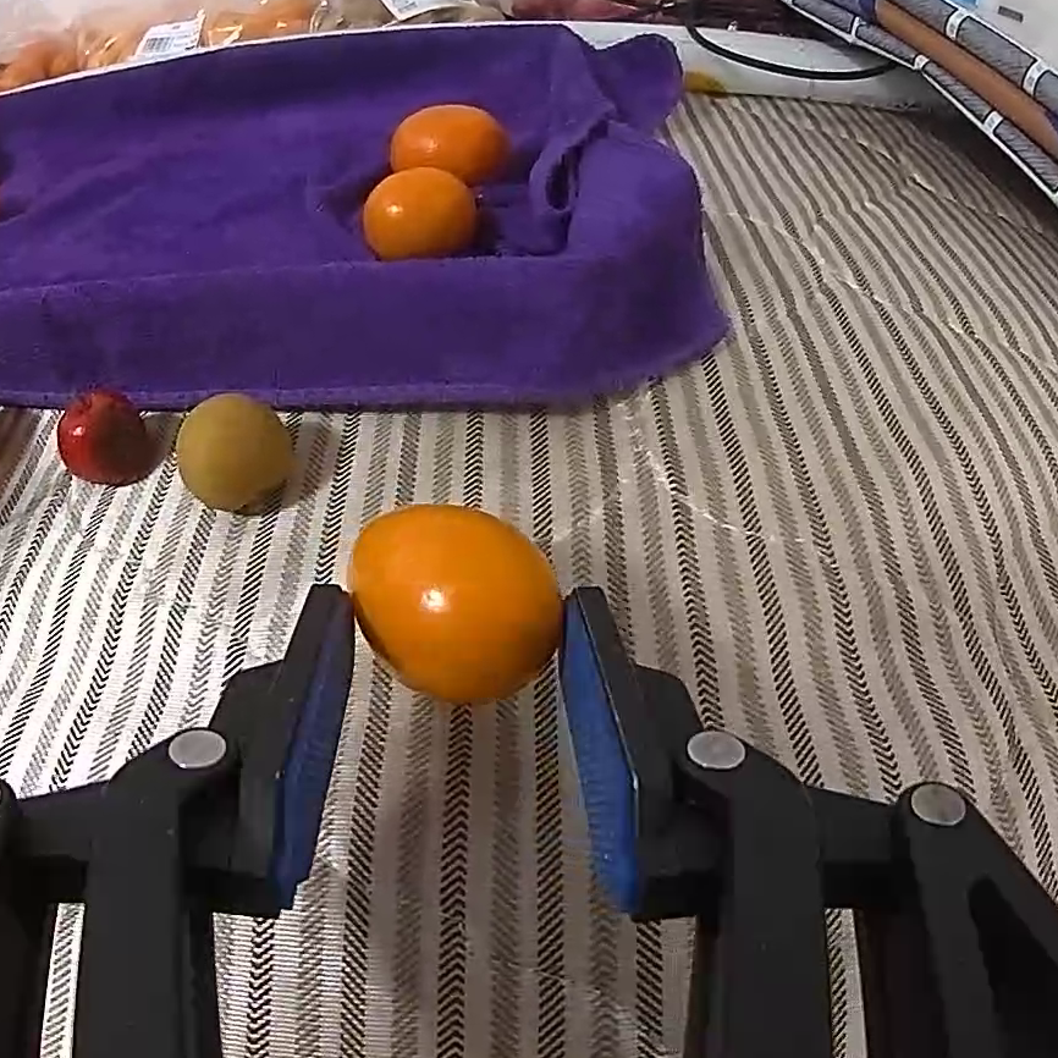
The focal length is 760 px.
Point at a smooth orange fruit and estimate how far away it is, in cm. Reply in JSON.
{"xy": [457, 602], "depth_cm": 10.6}
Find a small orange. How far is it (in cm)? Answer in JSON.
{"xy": [457, 139], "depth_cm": 23.7}
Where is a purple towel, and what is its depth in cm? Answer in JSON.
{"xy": [172, 249], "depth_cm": 25.0}
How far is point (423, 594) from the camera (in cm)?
10.8
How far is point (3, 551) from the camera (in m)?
0.167
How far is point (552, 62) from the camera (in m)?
0.284
